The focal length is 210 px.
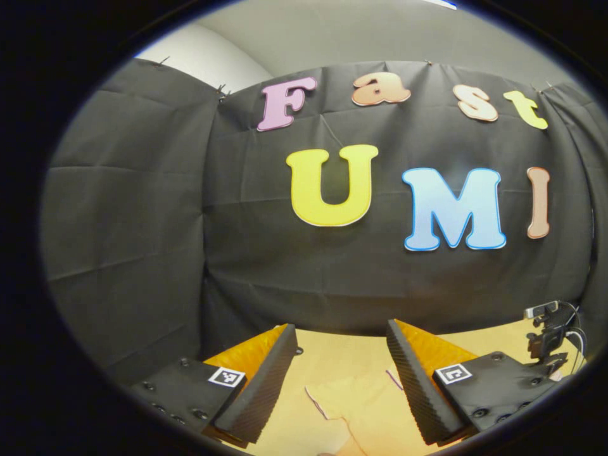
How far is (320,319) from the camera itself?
720mm

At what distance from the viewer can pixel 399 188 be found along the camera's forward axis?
2.145ft

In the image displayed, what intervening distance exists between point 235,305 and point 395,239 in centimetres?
80.4

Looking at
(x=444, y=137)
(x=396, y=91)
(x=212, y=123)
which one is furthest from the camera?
(x=212, y=123)

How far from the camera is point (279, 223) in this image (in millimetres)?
827

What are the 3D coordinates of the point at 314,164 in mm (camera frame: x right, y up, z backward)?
(36, 294, -797)

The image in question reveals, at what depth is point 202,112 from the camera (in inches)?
42.26

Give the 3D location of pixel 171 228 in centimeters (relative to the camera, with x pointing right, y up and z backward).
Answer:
(-65.9, -0.1, -84.7)

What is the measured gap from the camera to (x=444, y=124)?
1.929 ft

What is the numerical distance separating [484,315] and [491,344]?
153 millimetres

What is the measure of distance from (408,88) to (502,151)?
1.862ft

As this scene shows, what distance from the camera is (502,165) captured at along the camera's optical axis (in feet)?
1.553

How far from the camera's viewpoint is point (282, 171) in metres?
0.860

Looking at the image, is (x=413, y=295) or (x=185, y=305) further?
(x=185, y=305)

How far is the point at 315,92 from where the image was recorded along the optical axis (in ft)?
2.888

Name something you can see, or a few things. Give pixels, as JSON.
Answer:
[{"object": "stand", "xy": [546, 336]}, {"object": "shirt", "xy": [365, 405]}]

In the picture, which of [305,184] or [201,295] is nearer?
[305,184]

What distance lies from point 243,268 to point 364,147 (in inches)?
30.80
